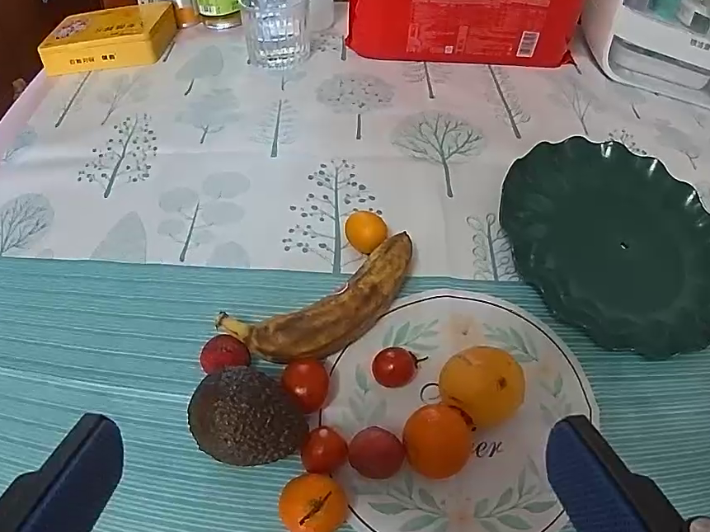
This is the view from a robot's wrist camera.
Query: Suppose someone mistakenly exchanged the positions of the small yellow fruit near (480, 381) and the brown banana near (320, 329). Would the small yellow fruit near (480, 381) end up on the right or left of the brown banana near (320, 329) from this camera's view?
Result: Left
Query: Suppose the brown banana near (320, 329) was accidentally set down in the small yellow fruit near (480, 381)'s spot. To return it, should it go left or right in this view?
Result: Left
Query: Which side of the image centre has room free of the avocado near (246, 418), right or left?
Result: Right
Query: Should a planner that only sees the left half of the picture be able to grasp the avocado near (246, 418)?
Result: Yes
